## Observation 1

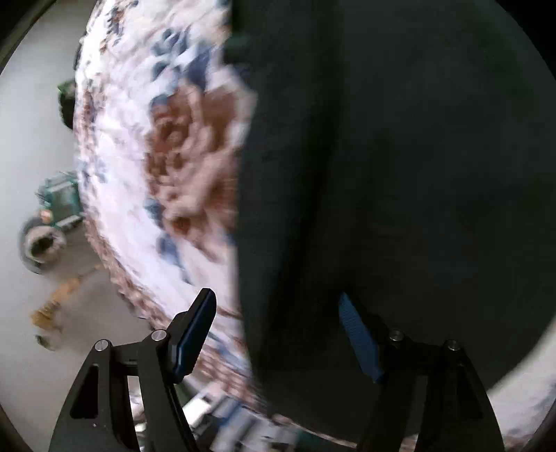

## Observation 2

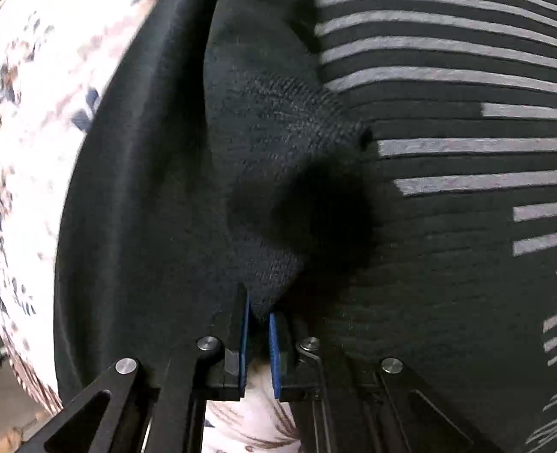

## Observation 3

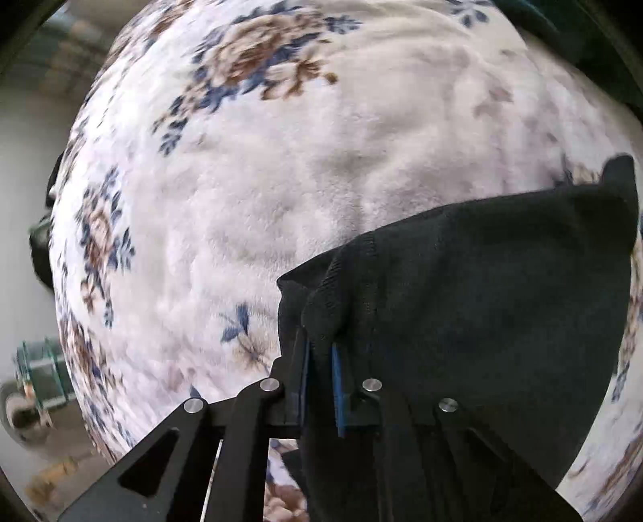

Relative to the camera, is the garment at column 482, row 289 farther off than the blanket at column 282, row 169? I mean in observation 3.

no

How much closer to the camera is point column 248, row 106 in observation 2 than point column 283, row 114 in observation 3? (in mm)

48 millimeters

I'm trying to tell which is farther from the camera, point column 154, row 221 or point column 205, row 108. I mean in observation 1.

point column 154, row 221

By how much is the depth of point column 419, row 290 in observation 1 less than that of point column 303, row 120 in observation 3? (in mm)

40 millimeters

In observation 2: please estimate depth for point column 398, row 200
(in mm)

approx. 127 millimeters

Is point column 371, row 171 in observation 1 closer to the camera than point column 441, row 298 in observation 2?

yes

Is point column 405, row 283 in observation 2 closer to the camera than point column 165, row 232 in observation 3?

yes

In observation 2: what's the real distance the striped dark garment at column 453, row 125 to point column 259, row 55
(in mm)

approx. 111 millimeters

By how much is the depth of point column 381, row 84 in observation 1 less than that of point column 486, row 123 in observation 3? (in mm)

32 millimeters

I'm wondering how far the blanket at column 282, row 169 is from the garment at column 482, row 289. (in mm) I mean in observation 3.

approx. 142 millimeters

